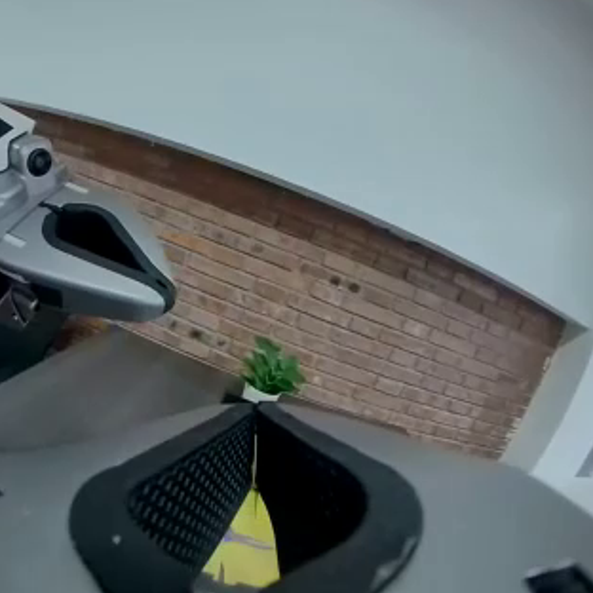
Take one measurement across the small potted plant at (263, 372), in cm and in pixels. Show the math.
Actual size: about 16.5 cm
Endpoints: (244, 361), (295, 391)
Apparent size = sqrt((295 - 244)^2 + (391 - 361)^2) = 59 px
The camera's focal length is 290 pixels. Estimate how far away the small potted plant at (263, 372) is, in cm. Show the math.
Distance = focal length * actual size / apparent size = 290 * 16.5 / 59 = 81.1 cm
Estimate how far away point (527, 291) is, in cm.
83.8
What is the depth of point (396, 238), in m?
0.96
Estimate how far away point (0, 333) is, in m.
0.77
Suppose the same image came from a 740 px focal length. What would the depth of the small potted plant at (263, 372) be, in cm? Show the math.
Distance = focal length * actual size / apparent size = 740 * 16.5 / 59 = 206.9 cm
